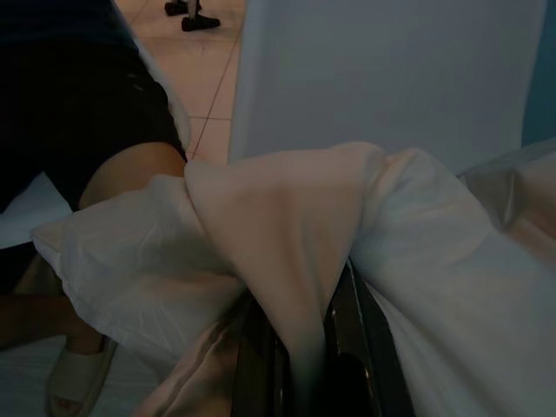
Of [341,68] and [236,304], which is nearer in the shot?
[236,304]

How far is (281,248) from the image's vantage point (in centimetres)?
7.6

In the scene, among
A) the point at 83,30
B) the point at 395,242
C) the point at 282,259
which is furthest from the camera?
the point at 83,30

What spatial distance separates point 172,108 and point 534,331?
608mm

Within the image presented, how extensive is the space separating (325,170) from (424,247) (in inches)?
1.47

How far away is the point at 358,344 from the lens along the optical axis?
0.065 m

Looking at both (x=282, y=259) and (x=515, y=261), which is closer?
(x=282, y=259)

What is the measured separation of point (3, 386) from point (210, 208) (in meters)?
0.974

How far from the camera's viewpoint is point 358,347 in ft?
0.211

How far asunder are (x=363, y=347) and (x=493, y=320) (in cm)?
4.6

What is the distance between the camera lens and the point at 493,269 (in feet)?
0.335

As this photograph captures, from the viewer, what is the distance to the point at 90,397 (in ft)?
2.410

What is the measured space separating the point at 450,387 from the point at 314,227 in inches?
1.84

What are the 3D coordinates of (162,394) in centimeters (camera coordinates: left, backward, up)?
(2.7, -7.8, -4.2)

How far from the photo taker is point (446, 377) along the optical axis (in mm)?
80

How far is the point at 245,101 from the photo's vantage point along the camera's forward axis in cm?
33.5

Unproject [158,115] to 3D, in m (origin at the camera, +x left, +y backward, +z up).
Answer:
(0.163, -0.465, 0.119)

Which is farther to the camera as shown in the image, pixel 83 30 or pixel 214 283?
pixel 83 30

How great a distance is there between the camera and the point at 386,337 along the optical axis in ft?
0.229

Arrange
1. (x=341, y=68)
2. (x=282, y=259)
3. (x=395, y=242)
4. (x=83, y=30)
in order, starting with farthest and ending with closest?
(x=83, y=30) > (x=341, y=68) > (x=395, y=242) > (x=282, y=259)

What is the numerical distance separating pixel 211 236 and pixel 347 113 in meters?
0.313

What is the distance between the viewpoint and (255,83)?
0.327 m

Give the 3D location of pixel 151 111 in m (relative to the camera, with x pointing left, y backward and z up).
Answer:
(0.171, -0.460, 0.124)
